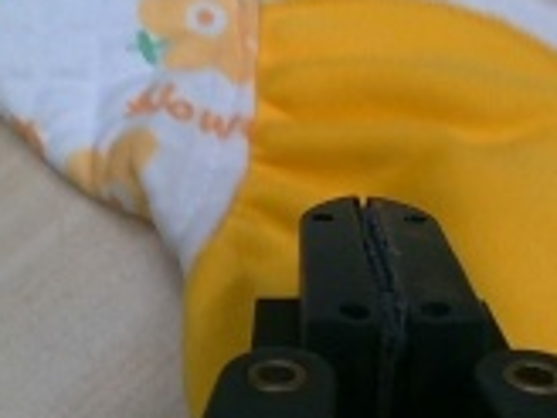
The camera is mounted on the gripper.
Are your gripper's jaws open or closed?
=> Closed, or very nearly so.
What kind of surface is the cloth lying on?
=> It is lying on a light beige surface that looks like wood.
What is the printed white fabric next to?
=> The plain yellow fabric.
Report the depth value at the spot at (463, 124). In mm, please. No need to be exact. Reply in plain English.
=> Somewhere near 126 mm.
